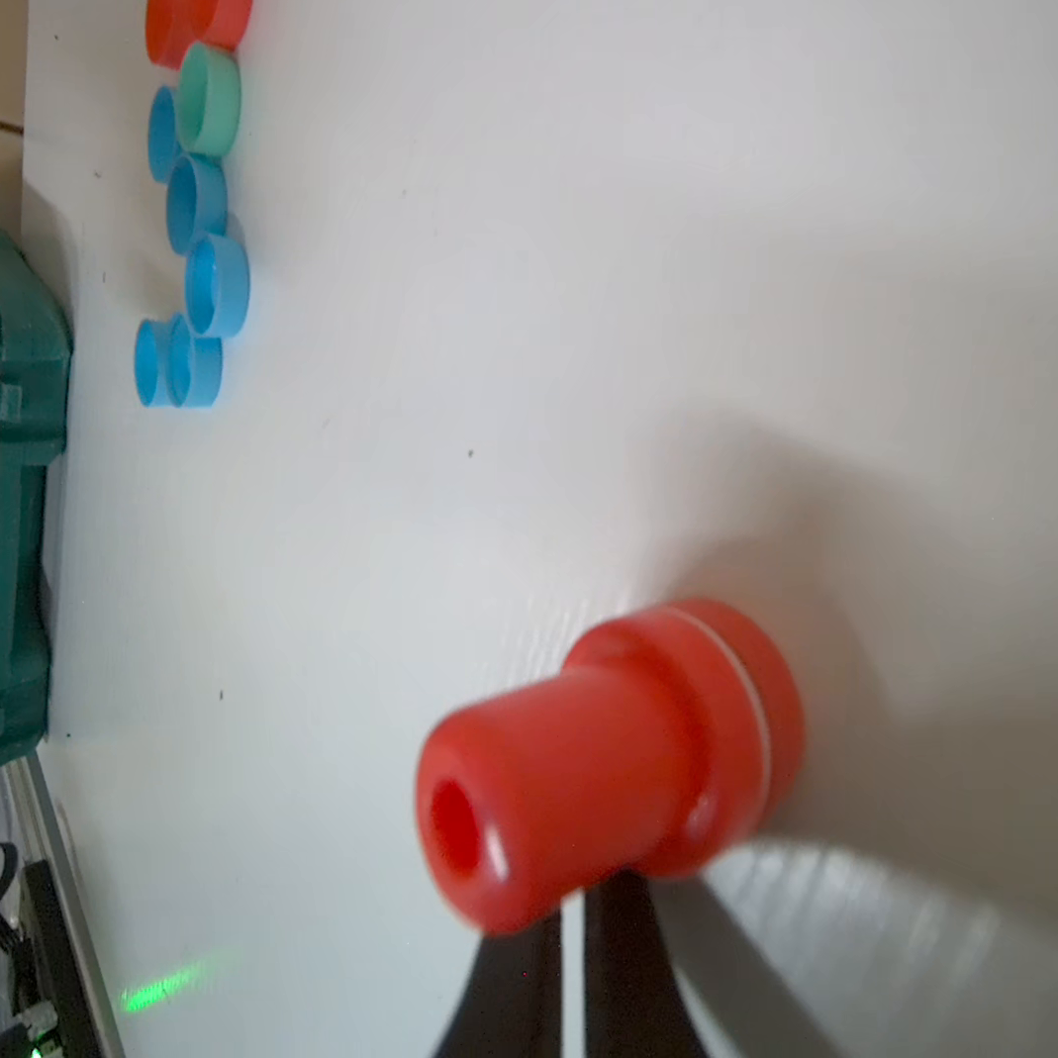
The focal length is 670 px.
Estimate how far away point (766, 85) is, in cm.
7.6
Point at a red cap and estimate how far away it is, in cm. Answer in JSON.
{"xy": [629, 763], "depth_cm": 6.2}
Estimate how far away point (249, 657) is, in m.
0.174
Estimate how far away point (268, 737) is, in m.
0.168
